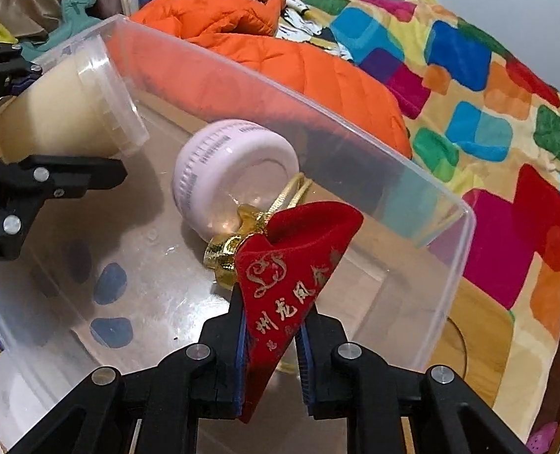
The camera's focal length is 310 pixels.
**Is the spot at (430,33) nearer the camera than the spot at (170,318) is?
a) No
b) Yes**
a

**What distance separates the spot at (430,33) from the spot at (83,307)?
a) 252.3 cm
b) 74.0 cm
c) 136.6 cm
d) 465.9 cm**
b

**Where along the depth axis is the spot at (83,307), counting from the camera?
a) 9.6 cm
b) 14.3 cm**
b

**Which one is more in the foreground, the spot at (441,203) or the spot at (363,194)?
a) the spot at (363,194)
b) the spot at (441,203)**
b

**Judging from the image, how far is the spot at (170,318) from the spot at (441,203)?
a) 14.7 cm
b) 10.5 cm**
a

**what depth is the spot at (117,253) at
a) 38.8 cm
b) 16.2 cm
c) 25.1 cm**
b

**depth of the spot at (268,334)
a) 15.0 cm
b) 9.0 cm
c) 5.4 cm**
b

